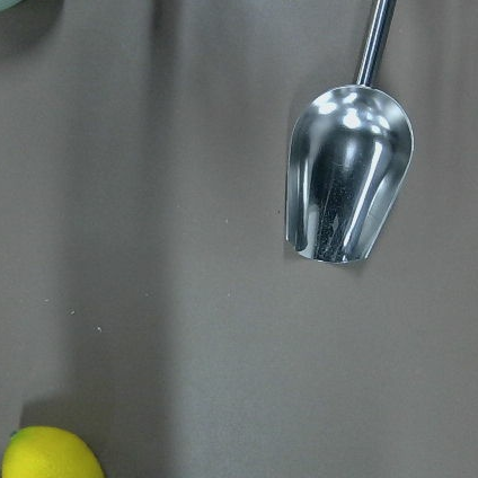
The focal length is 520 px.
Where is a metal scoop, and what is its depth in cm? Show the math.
Position in the image: (352, 139)
Opposite edges: (316, 98), (412, 135)
Size in the image = √((412 - 316)² + (135 - 98)²) = 103 px
Actual size ≈ 8.2 cm
Distance from the camera = focal length · actual size / size in the image = 520 · 8.2 / 103 = 41.4 cm
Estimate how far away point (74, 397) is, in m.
0.446
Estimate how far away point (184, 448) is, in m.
0.447
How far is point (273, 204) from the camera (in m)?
0.454
